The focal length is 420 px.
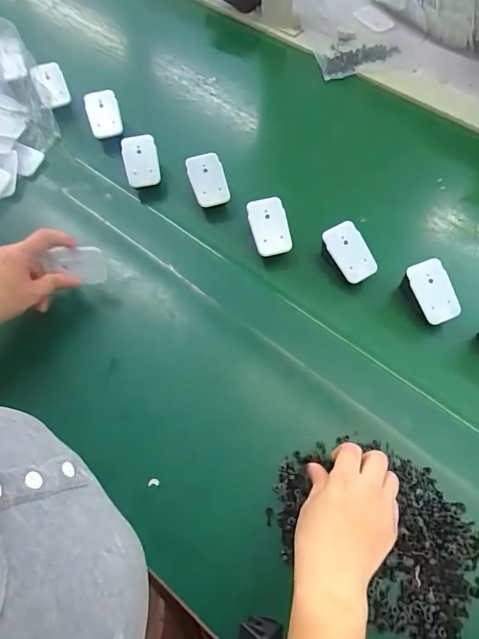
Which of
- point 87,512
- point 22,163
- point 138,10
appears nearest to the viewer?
point 87,512

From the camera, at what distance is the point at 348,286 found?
0.50 m

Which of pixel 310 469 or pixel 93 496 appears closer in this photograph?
pixel 93 496

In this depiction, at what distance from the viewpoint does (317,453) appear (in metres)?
0.42

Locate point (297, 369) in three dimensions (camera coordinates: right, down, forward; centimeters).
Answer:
(6.5, 5.5, 46.5)

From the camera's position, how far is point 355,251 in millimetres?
485

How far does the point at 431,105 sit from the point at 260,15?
0.30 metres

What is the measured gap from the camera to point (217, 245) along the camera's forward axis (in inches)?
20.84

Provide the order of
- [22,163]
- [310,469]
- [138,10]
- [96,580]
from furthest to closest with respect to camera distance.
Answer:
[138,10], [22,163], [310,469], [96,580]

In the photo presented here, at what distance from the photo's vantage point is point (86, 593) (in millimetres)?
238

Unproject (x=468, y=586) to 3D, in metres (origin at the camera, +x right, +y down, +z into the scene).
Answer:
(0.201, 0.234, 0.368)

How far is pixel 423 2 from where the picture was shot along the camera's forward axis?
59.9cm

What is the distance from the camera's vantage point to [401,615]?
1.195 feet

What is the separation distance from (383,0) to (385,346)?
0.57 metres

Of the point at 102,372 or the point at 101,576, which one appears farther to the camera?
the point at 102,372

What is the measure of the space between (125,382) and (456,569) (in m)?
0.38

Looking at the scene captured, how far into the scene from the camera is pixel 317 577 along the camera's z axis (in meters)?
0.30

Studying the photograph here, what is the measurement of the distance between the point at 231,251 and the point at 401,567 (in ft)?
1.23

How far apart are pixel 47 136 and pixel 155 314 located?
30.2 cm

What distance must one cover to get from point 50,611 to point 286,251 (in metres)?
0.40

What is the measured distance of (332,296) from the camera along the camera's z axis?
496mm

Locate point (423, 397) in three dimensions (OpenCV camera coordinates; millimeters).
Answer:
(198, 84, 452)
